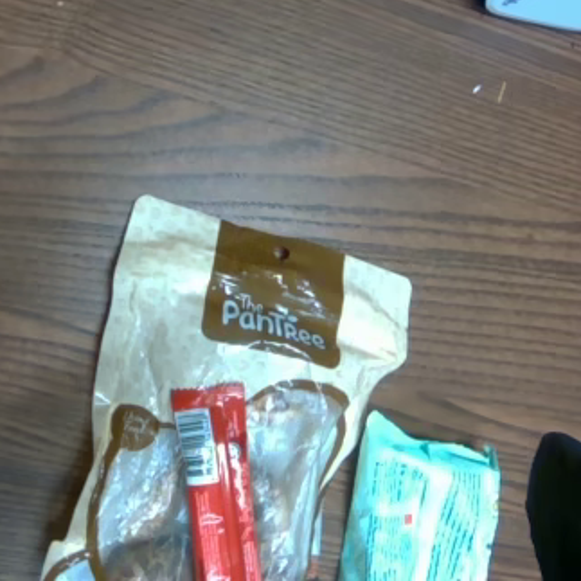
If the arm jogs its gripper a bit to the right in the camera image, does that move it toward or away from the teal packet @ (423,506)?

toward

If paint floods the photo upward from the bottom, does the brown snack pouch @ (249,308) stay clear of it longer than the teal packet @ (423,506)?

yes

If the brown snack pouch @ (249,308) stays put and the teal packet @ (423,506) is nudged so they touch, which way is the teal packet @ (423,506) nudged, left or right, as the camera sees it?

left

